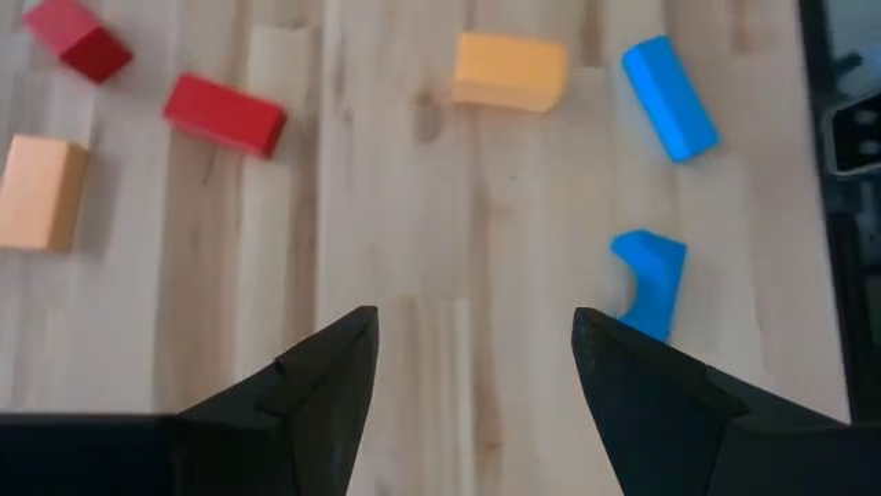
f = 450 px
A tray lid slides in from the camera's right side. Which is hidden last: the red cube located at [77, 39] or the orange block located at [510, 72]?
Answer:
the red cube
Going to the blue bar located at [669, 95] and then back again, does the gripper move leftward first, in the camera's view?
Answer:
no
Going to the blue arch block located at [649, 280] and then back again, does the gripper move leftward first, in the camera's view?
Answer:
no
Starting from the centre of the picture, which direction leads away from the red bar located at [223, 113], left or right?
Answer:
right
If a robot misplaced the red bar located at [223, 113] onto the orange block located at [510, 72]'s location, which direction in the image fixes it, left or right?
Answer:
left
Reading the photo row by row from the top, which of the blue arch block located at [649, 280] or the red bar located at [223, 113] would you reach first?
Answer:
the red bar
